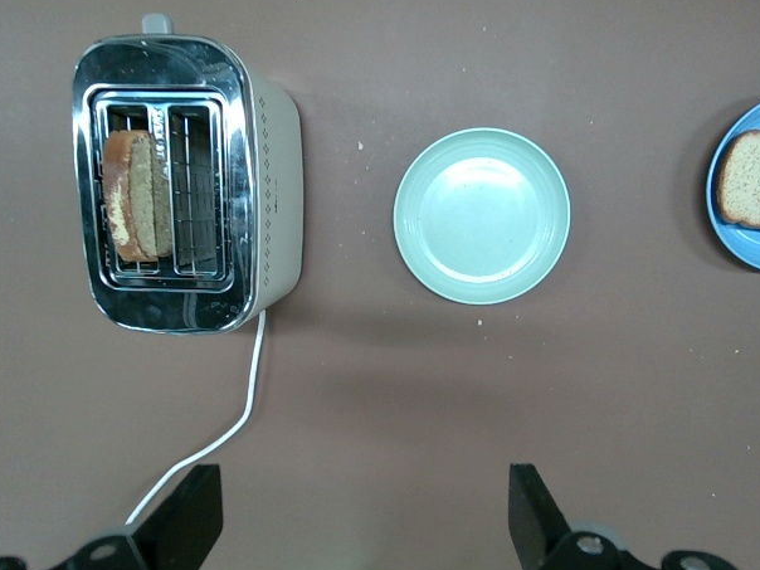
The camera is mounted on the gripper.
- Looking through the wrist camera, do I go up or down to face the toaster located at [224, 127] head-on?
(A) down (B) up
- B
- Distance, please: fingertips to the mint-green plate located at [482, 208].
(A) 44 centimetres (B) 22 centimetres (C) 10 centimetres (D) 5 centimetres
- A
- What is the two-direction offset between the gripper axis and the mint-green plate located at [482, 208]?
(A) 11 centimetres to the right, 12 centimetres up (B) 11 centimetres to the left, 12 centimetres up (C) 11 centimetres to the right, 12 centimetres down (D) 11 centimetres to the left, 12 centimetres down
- A
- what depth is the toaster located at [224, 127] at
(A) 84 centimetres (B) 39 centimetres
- B
